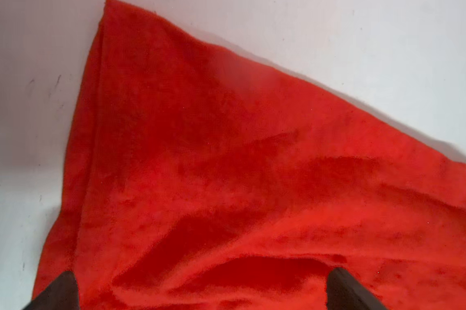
In the pointing direction, the distance still to close between the jaws and the cloth @ x=238, y=184 is 0.058 m.
The TCP must translate sideways to align with the cloth @ x=238, y=184, by 0.023 m to the right.
